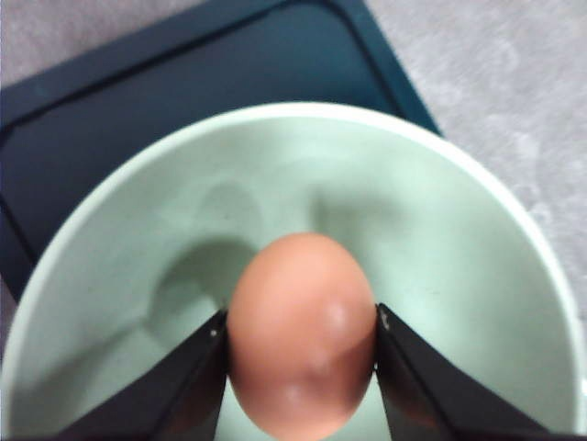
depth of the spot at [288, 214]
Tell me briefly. The spot at [288, 214] sits about 14.5cm away.
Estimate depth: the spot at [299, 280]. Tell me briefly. 10.2cm, roughly.
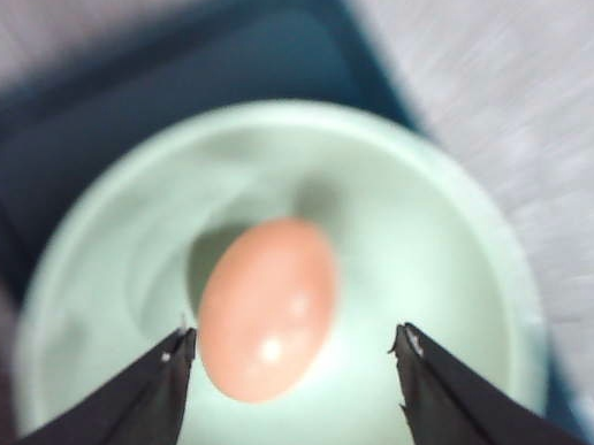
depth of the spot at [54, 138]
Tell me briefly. The spot at [54, 138] sits about 19.3cm away.
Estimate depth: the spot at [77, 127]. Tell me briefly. 19.5cm, roughly.
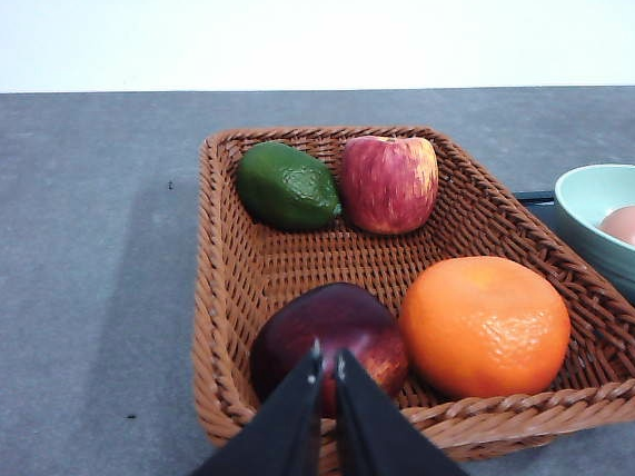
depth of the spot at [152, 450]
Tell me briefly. The spot at [152, 450] sits about 23.3cm away.
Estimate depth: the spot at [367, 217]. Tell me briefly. 34.9cm, roughly.
